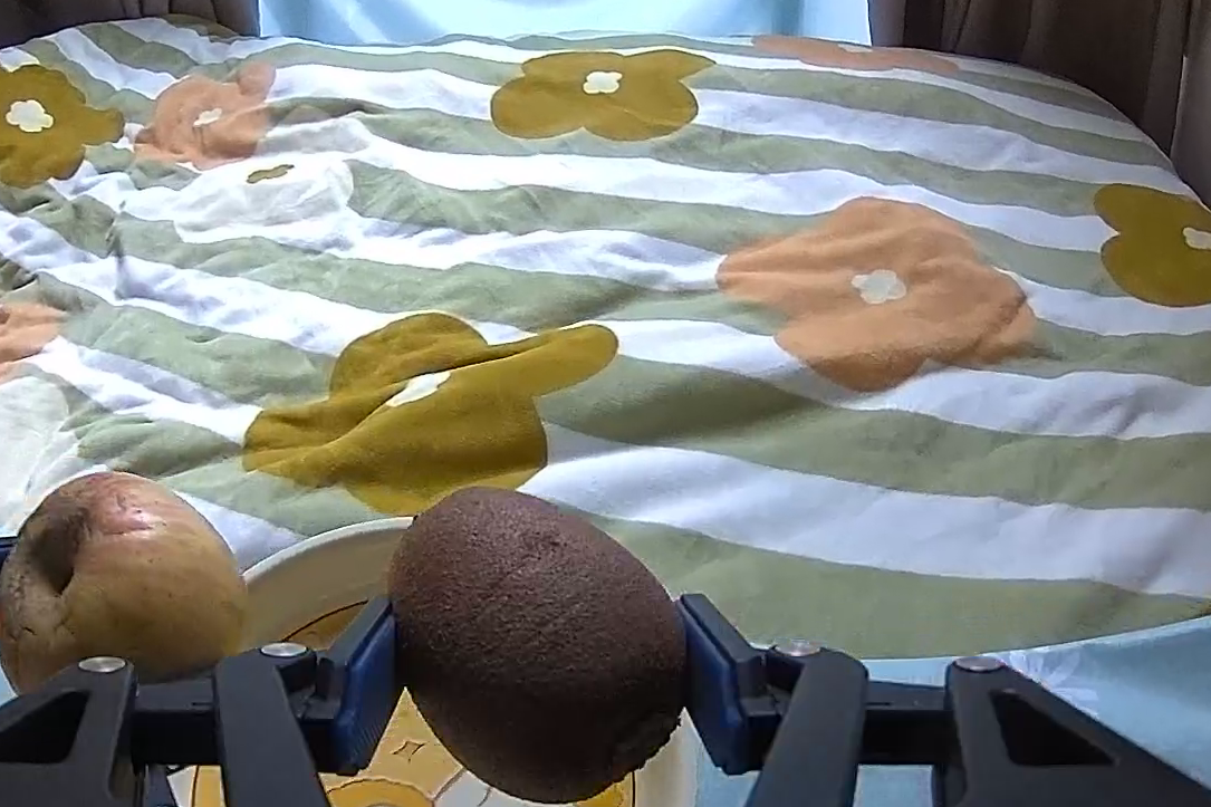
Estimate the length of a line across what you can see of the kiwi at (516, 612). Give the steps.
True size ≈ 5.3 cm
Edge pixels: (442, 500), (624, 774)
Apparent size = √((624 − 442)² + (774 − 500)²) = 329 px
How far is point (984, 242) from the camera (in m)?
0.71
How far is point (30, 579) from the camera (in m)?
0.18
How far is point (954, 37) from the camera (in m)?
1.10
